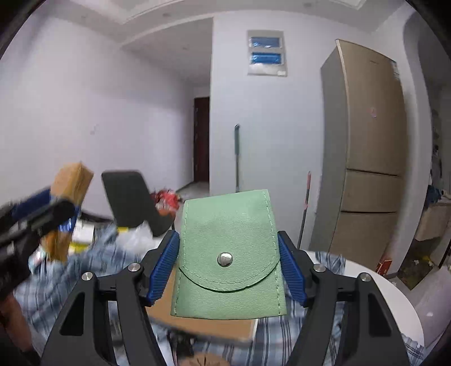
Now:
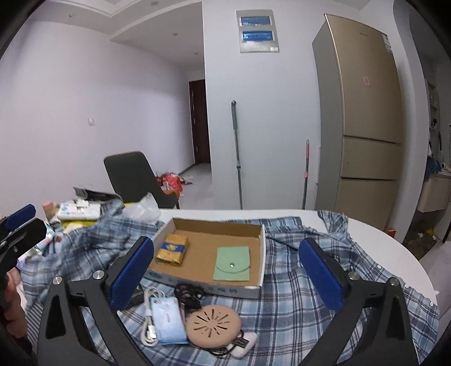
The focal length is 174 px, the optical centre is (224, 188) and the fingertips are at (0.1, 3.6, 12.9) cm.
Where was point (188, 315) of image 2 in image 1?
[181, 361]
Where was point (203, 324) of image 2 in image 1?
out of view
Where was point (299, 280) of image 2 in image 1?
[291, 330]
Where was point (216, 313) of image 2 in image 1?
[208, 361]
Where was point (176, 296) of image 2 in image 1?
[169, 340]
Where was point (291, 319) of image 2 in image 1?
[279, 365]
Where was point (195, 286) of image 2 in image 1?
[187, 332]
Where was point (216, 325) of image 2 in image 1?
out of view
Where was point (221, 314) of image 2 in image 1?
[213, 362]
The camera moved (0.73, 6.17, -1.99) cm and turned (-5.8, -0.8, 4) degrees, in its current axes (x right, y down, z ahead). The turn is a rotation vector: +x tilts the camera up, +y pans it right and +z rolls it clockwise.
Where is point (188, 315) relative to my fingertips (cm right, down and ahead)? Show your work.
Match in image 1: (181, 361)
Lens distortion: too large to triangulate
Depth by eye ≈ 22.1 cm
Right of the camera ≈ -5.9 cm
Down from the camera ≈ 20.8 cm
From the fingertips = (right, down, depth) − fingertips = (-5.9, 20.8, 22.1) − (0.1, 3.6, 12.9) = (-6.0, 17.2, 9.2) cm
Is that point where the fingertips would close? no
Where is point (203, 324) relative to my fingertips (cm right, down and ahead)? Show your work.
Match in image 1: out of view, so can't triangulate
Depth by eye ≈ 19.1 cm
Right of the camera ≈ -3.1 cm
Down from the camera ≈ 19.6 cm
From the fingertips = (right, down, depth) − fingertips = (-3.1, 19.6, 19.1) − (0.1, 3.6, 12.9) = (-3.2, 16.0, 6.2) cm
Is that point where the fingertips would close? no
